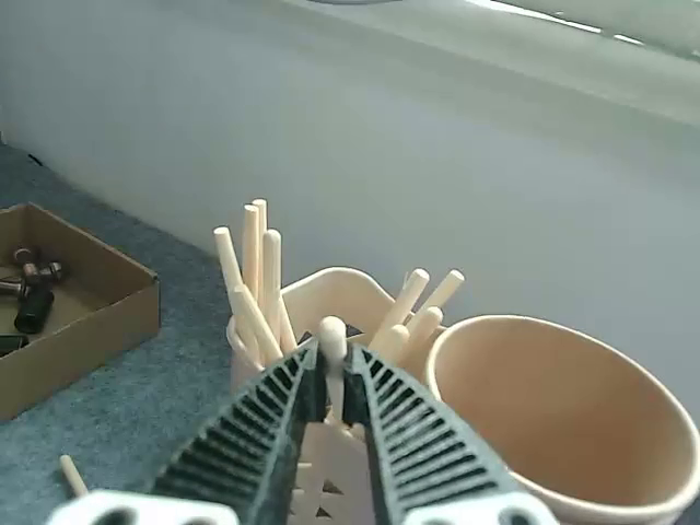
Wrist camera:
Please compute the straight-line distance between the surface at 458,405 and the surface at 636,152. Tell me briefly. -> The estimated distance from the surface at 636,152 to the surface at 458,405 is 8.4 inches.
Range to the surface at 573,225? Tell me briefly. -> Seen from the camera, the surface at 573,225 lies at a depth of 13.2 inches.
At what distance from the camera does the surface at 599,270 appear? Tell me briefly. -> The depth of the surface at 599,270 is 13.4 inches.
How distant is the surface at 594,26 from the surface at 11,335? Tell me briefly. -> The distance separating the surface at 11,335 and the surface at 594,26 is roughly 16.6 inches.
